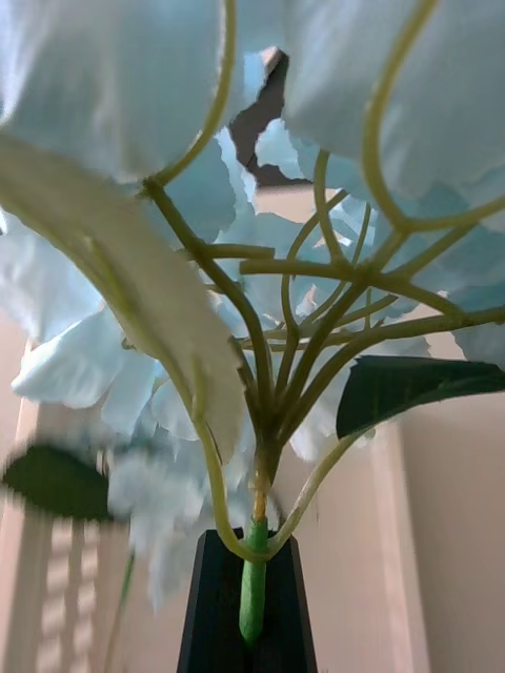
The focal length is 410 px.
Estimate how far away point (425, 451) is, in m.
0.356
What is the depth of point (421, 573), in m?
0.327
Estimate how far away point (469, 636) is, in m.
0.311
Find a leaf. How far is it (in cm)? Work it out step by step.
Pixel: (52, 480)
Edge pixels: (46, 512), (80, 462)
Span in pixels = √((80 - 46)² + (512 - 462)²) = 60 px
Actual span ≈ 3.6 cm
Distance from the camera = focal length × actual span / span in pixels = 410 × 3.6 / 60 = 24.6 cm
